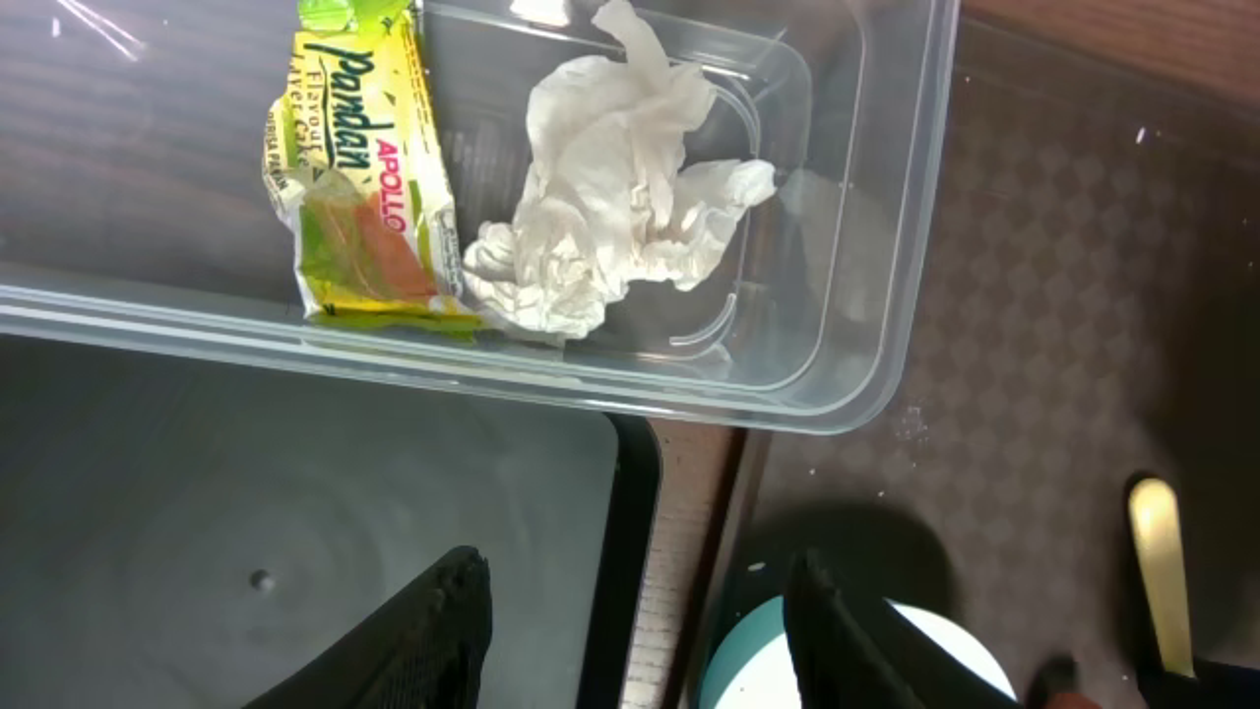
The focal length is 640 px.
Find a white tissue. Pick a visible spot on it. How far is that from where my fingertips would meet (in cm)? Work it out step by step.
Where the fingertips would meet: at (628, 582), depth ≈ 9.5 cm
White tissue: at (619, 223), depth ≈ 20.2 cm
Forward = object depth - fingertip depth = 20.2 - 9.5 = 10.7 cm
Right of the fingertips ≈ -0.4 cm
Down from the fingertips ≈ -7.5 cm
Total distance = √(forward² + right² + down²) = √(10.7² + (-0.4)² + (-7.5)²) = 13.1 cm
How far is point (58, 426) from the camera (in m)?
0.228
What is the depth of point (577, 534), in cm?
25.1
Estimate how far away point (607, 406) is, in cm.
15.2
